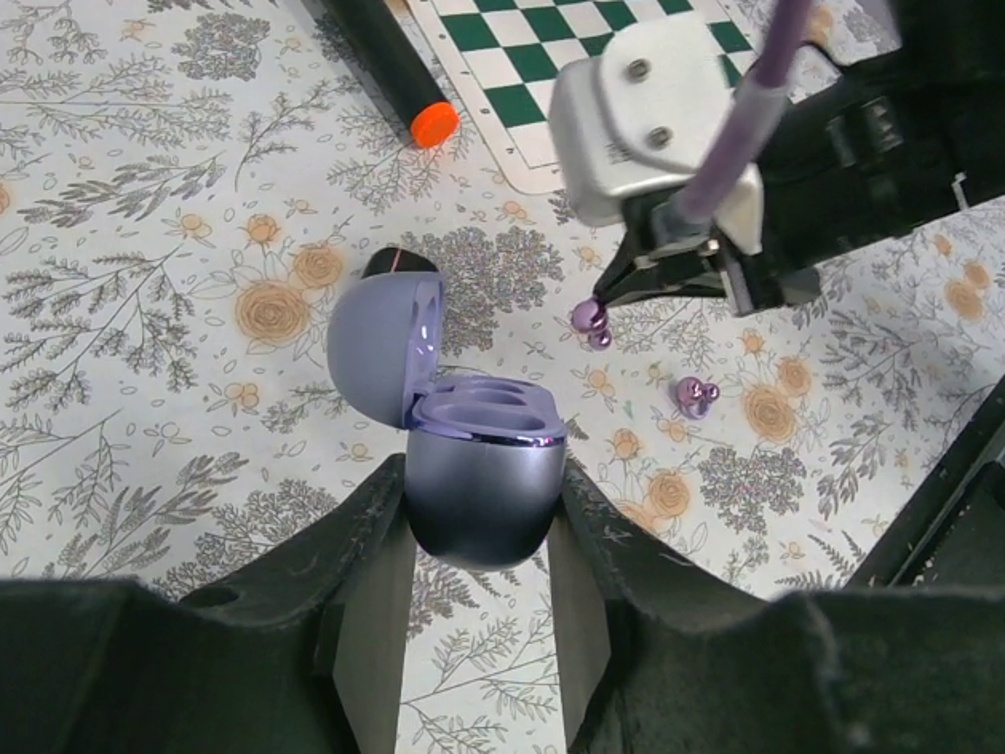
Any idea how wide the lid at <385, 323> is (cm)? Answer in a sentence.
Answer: The true width of the lid at <385, 323> is 1.8 centimeters.
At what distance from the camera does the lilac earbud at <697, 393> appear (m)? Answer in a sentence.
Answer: The range from the camera to the lilac earbud at <697, 393> is 0.437 meters.
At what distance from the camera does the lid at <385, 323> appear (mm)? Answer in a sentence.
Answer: From the viewpoint of this photo, the lid at <385, 323> is 109 millimeters away.
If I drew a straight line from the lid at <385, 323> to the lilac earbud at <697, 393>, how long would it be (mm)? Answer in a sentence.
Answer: In the real scene, the lid at <385, 323> and the lilac earbud at <697, 393> are separated by 360 millimeters, point to point.
